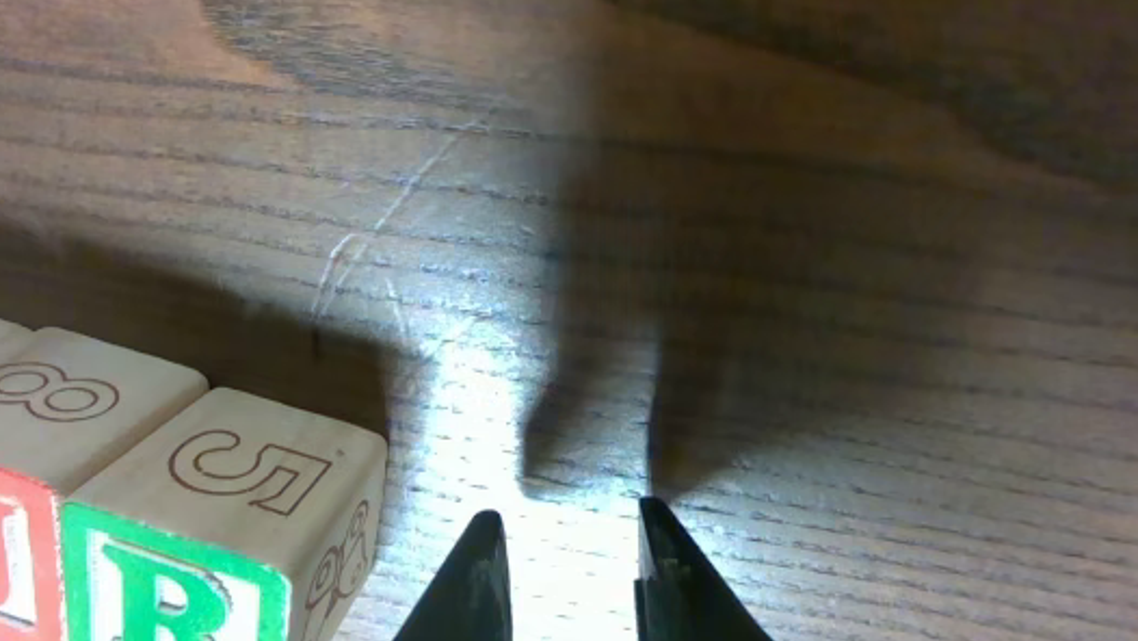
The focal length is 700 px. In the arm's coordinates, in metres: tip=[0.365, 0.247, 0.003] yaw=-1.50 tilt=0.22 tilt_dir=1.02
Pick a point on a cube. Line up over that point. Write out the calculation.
Cube: pixel (219, 531)
Where the gripper would land: (565, 515)
Offset right in the image ≈ -0.035 m
Offset up in the image ≈ 0.012 m, ignoring height (the point only appears below the landing spot because of the viewpoint)
Image right, in the arm's axes = (cos(yaw), sin(yaw)) = (cos(-1.50), sin(-1.50)) = (0.071, -0.997)
Image up, in the arm's axes = (-sin(yaw), cos(yaw)) = (0.997, 0.071)
Move = offset right · image right + offset up · image up = -0.035 · (0.071, -0.997) + 0.012 · (0.997, 0.071) = (0.009, 0.036) m
Goal = tip + move = (0.365, 0.247) + (0.009, 0.036) = (0.374, 0.283) m
Length of the move = √(0.009² + 0.036²) = 0.037 m
Already lined up (within 0.02 m)? 0.037 ≥ 0.02, so no
